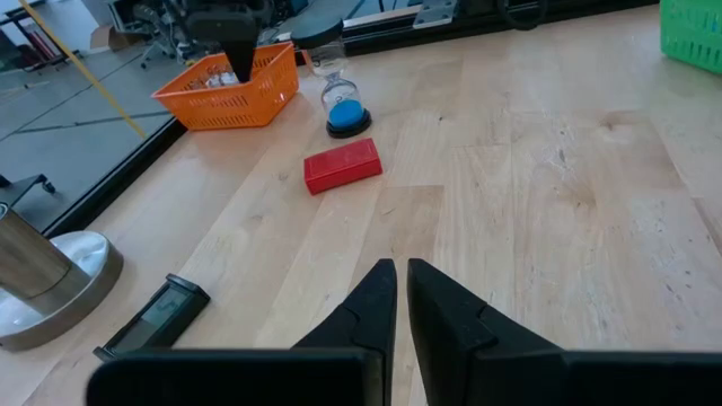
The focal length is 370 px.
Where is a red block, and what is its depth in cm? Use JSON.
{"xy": [350, 162], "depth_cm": 29.1}
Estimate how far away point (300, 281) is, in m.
0.234
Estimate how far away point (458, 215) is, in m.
0.239
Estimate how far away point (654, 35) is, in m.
0.337
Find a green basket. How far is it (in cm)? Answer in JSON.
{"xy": [701, 54], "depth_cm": 27.5}
